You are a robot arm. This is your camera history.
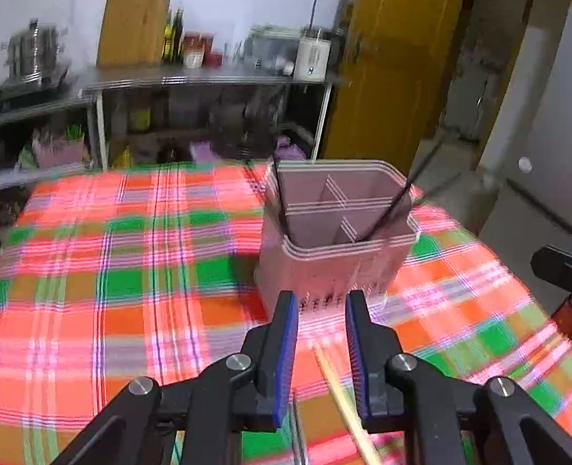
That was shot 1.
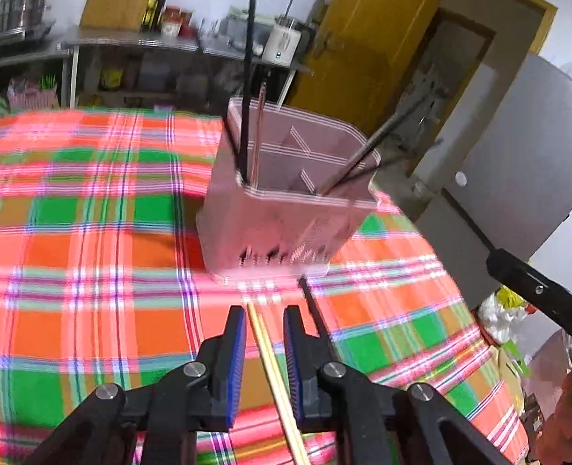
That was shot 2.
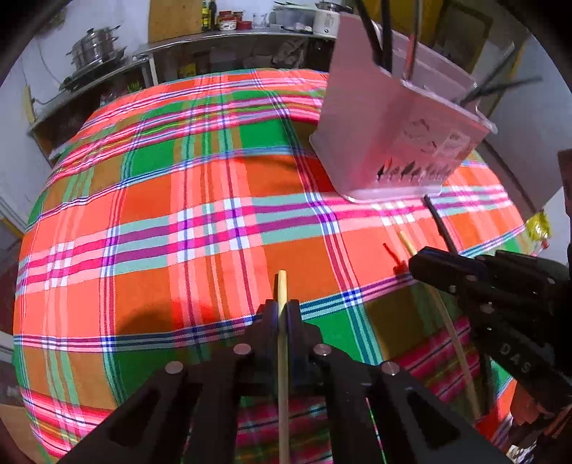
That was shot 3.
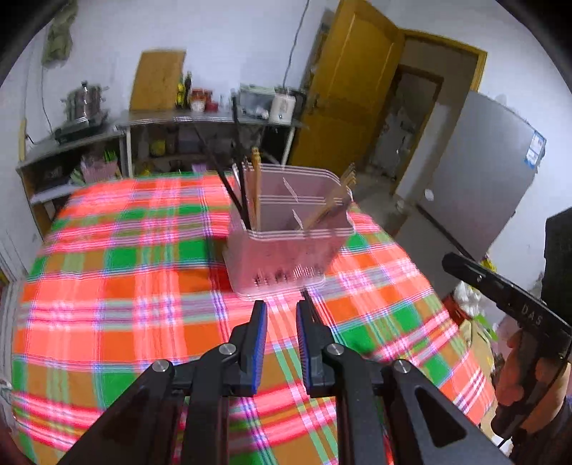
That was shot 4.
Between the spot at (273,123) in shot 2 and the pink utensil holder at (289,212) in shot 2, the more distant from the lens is the spot at (273,123) in shot 2.
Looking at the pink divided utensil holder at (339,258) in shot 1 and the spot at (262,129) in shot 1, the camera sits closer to the pink divided utensil holder at (339,258) in shot 1.
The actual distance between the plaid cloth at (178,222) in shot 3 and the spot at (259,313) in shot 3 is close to 0.3 feet.
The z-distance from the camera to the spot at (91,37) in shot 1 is 3.7 feet.
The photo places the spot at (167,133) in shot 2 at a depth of 1.4 feet.
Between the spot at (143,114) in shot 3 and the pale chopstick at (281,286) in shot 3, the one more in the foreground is the pale chopstick at (281,286) in shot 3.
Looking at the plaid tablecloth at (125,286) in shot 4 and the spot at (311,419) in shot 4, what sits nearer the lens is the spot at (311,419) in shot 4.
